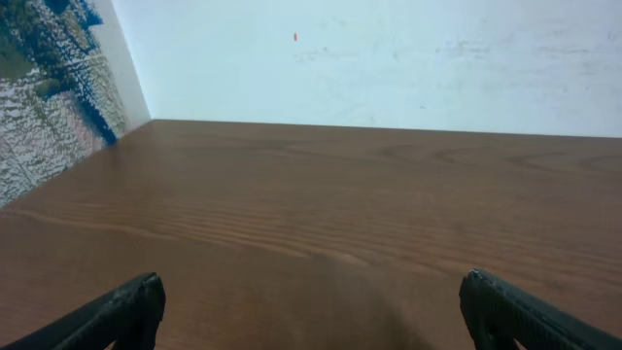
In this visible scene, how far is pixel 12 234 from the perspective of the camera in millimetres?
390

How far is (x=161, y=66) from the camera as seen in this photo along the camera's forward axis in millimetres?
653

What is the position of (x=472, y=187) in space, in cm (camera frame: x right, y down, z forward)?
(21.5, 1.5, 42.5)

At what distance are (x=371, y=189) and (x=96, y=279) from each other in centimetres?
33.4

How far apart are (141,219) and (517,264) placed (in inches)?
17.02

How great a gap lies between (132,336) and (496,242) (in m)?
0.352

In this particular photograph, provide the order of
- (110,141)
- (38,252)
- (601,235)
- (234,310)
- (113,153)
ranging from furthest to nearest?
(110,141)
(113,153)
(38,252)
(601,235)
(234,310)

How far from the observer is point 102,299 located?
0.237 feet

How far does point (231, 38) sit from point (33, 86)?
32.1 cm

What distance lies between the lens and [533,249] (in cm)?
32.5

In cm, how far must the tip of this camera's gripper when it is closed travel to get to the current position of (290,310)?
20.3

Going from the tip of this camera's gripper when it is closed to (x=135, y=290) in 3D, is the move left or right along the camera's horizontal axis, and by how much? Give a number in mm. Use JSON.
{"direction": "left", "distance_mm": 45}

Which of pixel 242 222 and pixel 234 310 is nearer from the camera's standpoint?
pixel 234 310

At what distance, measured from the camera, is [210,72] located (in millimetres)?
635

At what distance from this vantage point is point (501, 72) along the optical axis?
51.7cm

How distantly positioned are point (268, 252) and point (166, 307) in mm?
108

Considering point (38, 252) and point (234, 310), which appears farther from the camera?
point (38, 252)

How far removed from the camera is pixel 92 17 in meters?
0.565

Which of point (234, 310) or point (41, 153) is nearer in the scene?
point (234, 310)

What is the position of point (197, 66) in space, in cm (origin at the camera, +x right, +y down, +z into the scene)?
(-23.4, -22.1, 63.5)

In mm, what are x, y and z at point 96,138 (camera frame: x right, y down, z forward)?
(-408, -70, 590)

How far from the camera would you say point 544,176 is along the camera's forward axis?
439 mm

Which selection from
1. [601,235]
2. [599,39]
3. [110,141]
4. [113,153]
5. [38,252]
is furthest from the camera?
[110,141]

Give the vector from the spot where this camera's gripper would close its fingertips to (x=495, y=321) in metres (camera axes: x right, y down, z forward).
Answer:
(0.047, 0.003, -0.015)

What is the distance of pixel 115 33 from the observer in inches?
24.21

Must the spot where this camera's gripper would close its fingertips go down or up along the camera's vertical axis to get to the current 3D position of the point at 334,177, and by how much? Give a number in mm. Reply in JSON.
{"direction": "up", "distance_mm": 31}

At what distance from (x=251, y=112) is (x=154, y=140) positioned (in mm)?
199
